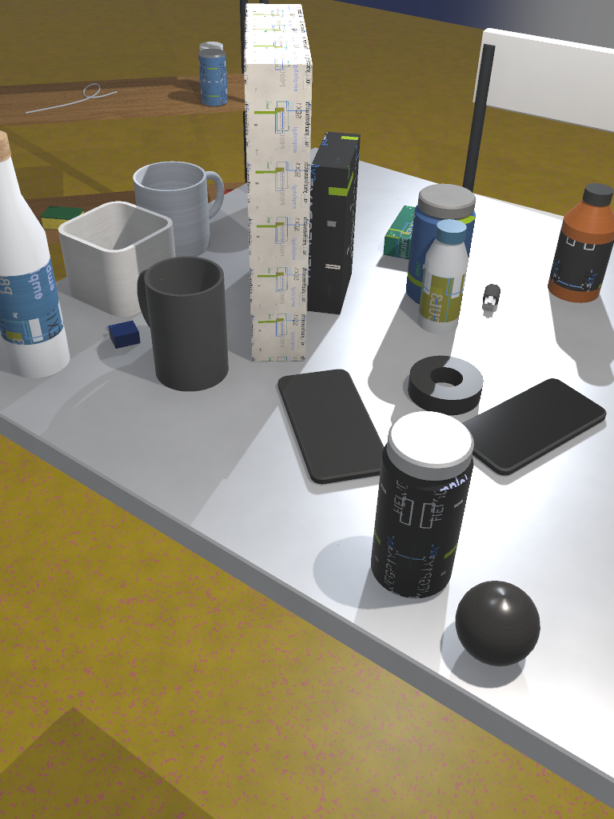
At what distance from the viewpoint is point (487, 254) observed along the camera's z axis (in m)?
1.02

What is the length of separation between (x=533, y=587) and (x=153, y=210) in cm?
61.2

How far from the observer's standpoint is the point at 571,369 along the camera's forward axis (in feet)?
2.74

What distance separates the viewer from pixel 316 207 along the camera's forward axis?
831 mm

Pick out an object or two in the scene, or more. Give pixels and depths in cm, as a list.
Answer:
- mug (185, 321): 74.3 cm
- jar (420, 503): 53.8 cm

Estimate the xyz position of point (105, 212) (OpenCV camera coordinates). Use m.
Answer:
(-0.230, -0.226, 0.933)

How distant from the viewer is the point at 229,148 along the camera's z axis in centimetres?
346.6

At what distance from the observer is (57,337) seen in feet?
2.61

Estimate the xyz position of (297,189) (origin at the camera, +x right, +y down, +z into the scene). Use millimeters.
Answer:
(-8, -194, 719)

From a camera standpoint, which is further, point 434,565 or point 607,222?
point 607,222

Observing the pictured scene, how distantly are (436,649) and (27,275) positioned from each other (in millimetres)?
480

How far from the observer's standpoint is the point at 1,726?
1.42 meters

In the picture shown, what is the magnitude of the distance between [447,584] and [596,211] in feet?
1.58

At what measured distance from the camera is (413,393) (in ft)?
2.57

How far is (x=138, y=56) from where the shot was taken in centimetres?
444.4

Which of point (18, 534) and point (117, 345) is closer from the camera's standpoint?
point (117, 345)

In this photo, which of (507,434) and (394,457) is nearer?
(394,457)

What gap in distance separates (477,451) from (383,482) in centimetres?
19.6
